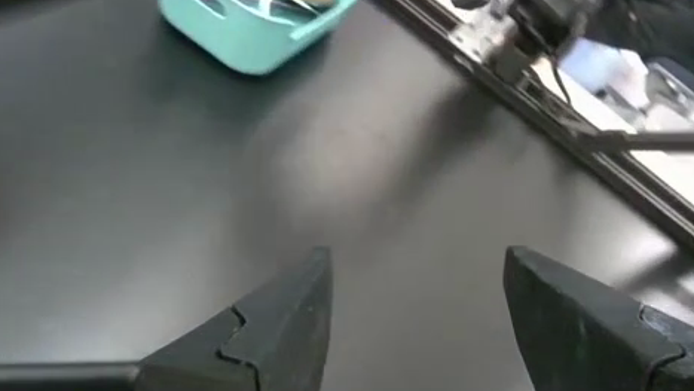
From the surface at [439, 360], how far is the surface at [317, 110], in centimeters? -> It comes to 24.7 cm.
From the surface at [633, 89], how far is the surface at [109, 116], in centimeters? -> It comes to 247.1 cm.
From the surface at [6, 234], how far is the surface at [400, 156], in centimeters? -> It comes to 31.4 cm.
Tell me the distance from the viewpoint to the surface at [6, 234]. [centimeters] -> Looks like 29.6 cm.
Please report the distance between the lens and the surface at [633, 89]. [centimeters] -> The depth is 222.4 cm.
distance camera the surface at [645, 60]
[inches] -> That's 83.8 in.
